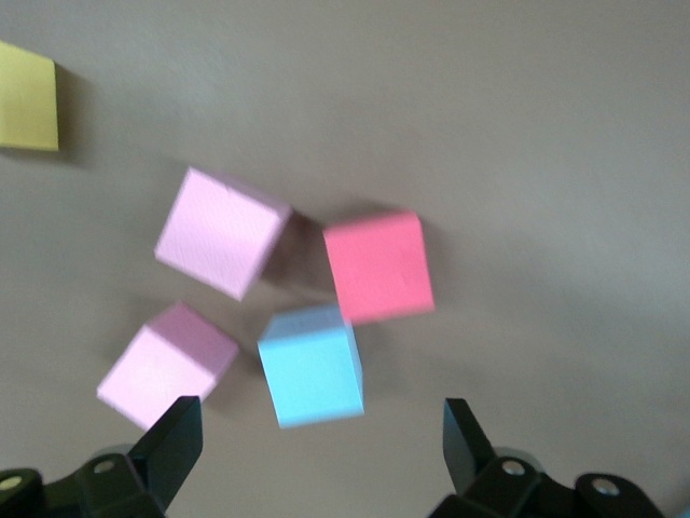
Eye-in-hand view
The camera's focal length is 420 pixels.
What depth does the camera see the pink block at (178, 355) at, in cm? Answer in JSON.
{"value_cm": 28.0}
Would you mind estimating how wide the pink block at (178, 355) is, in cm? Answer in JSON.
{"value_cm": 6.1}
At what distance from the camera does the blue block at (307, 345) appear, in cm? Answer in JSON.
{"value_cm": 27.4}
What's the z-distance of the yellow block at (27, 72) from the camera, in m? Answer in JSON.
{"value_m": 0.280}
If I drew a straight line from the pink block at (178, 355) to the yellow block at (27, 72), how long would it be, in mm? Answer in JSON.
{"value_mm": 216}
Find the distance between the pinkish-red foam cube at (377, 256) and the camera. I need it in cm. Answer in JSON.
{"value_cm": 26.2}
